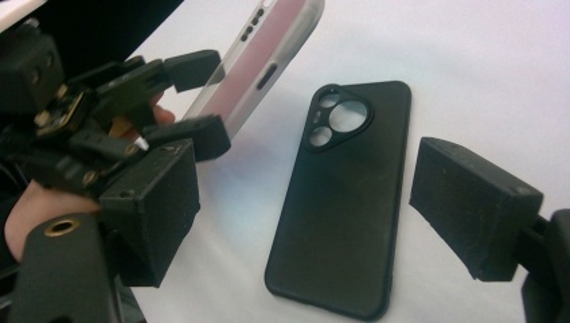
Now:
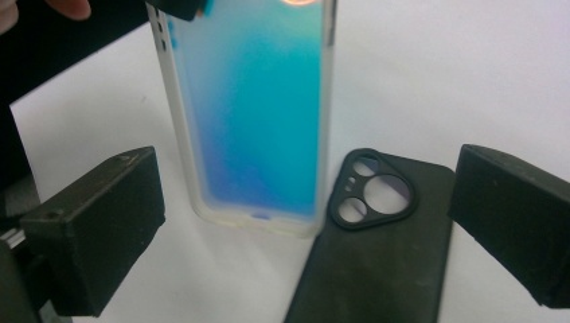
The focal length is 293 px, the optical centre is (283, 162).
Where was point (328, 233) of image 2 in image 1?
[303, 159]
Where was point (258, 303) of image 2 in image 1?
[256, 227]
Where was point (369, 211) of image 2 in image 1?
[333, 134]
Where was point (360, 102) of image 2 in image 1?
[324, 50]
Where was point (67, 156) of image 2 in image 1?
hidden
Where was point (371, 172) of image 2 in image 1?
[334, 103]
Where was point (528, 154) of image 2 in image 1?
[473, 51]
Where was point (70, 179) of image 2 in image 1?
hidden
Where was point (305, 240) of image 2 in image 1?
[288, 171]
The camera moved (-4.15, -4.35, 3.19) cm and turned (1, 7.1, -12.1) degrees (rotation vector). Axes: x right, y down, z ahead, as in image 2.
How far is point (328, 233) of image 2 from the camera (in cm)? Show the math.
Match in image 1: (303, 159)
Lens distortion: small
Without the rotation = (303, 159) rotated by (-1, -7.1, 12.1) degrees = (267, 165)
Disparity in y = 165 - 233 = -68 px
Pixels from centre = 165 - 162 = 3 px
Depth = (focal length * move down - pixels from centre * move ahead) / disparity = (293 * (-4.35) - 3 * 3.19) / (-68) = (-1274.55 - 9.57) / (-68) = -1284.12 / (-68) = 18.9 cm
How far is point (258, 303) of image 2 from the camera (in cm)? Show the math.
Match in image 1: (256, 227)
Lens distortion: small
Without the rotation = (256, 227) rotated by (-1, -7.1, 12.1) degrees = (205, 223)
Disparity in y = 223 - 303 = -80 px
Pixels from centre = 223 - 162 = 61 px
Depth = (focal length * move down - pixels from centre * move ahead) / disparity = (293 * (-4.35) - 61 * 3.19) / (-80) = (-1274.55 - 194.59) / (-80) = -1469.14 / (-80) = 18.4 cm
